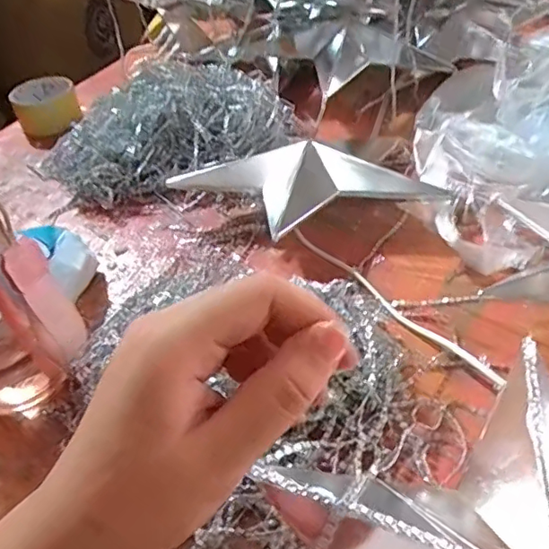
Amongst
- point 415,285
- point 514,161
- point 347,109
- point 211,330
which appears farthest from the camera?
point 347,109

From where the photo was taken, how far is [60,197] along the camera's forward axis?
651mm

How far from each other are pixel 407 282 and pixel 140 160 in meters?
0.332

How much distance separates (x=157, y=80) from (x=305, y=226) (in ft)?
0.981

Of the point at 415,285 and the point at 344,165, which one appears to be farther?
the point at 344,165

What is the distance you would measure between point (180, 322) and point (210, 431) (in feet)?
0.122

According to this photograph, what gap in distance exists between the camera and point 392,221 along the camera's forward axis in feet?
1.755

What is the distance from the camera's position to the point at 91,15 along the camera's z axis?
2.332 metres

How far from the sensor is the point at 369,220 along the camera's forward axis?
527 mm

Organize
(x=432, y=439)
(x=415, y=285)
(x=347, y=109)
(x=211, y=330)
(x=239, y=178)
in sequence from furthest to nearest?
(x=347, y=109), (x=239, y=178), (x=415, y=285), (x=432, y=439), (x=211, y=330)

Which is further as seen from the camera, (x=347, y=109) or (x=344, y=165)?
(x=347, y=109)

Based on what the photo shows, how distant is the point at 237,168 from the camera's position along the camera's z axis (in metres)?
0.591

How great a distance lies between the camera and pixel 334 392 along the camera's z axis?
37.6cm

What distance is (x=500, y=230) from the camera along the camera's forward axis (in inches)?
19.47

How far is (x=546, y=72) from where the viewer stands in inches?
24.60

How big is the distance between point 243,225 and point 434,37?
0.420 metres

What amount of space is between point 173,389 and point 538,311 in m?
0.335

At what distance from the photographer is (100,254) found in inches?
21.67

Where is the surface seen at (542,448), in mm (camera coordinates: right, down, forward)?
(118, 77, 248)

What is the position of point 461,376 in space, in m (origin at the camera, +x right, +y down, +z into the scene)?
(0.130, 0.071, 0.393)

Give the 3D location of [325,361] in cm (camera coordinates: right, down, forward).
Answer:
(1.8, 3.0, 19.6)

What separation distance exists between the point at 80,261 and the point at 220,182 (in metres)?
0.176

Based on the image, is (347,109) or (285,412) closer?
(285,412)
